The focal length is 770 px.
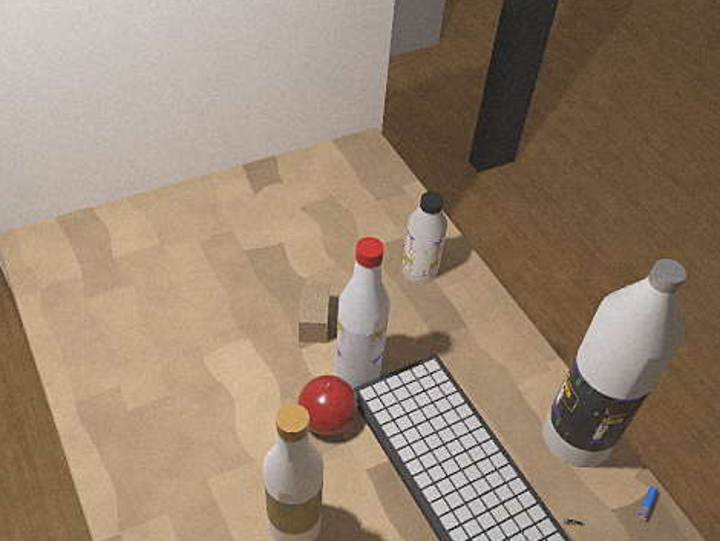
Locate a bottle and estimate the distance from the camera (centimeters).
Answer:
(425, 239), 104.4 centimeters

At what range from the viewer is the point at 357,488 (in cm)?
89.1

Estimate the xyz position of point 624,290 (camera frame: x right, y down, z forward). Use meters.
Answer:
(0.264, 0.020, 0.773)

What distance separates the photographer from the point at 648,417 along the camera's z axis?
173.5 centimetres

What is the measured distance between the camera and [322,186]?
123.3 cm

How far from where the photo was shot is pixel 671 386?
179.5 centimetres

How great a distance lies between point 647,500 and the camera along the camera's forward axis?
2.924 feet

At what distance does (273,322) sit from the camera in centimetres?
104.7

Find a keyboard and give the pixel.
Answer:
(503, 540)

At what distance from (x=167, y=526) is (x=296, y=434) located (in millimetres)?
270

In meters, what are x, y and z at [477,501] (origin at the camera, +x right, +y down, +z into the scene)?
(0.134, 0.265, 0.870)

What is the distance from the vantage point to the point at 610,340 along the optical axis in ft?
2.513

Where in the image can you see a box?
[314,311]

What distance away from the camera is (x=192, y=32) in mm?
1055
